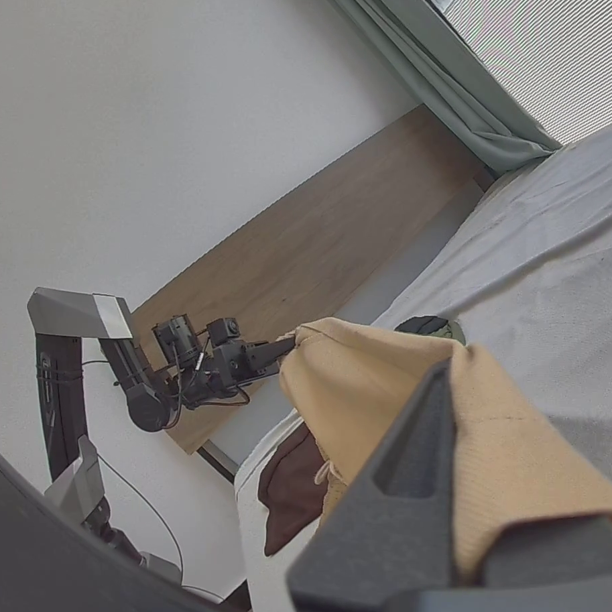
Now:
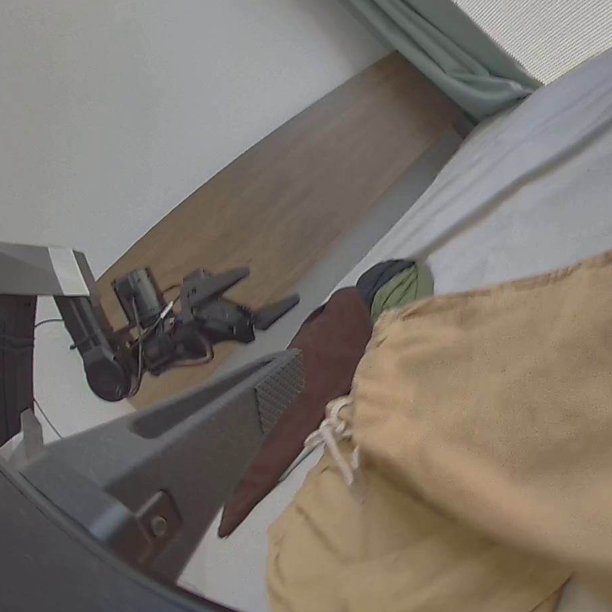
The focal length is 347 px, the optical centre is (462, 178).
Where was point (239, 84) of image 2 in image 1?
[277, 131]
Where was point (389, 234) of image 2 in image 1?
[417, 283]
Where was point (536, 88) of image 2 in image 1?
[555, 150]
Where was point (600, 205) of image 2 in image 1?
[610, 295]
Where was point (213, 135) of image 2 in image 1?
[252, 180]
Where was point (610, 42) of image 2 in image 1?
out of view
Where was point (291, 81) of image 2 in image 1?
[325, 130]
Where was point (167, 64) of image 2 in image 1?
[209, 107]
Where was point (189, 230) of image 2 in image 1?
[228, 270]
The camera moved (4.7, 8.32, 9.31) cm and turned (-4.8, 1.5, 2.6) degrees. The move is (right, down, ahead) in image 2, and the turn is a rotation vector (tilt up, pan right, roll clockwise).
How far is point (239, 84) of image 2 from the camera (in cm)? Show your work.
In image 1: (277, 131)
Lens distortion: too large to triangulate
Depth ≈ 103.4 cm
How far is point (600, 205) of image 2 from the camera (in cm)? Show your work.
In image 1: (610, 295)
Lens distortion: too large to triangulate
Depth ≈ 35.7 cm
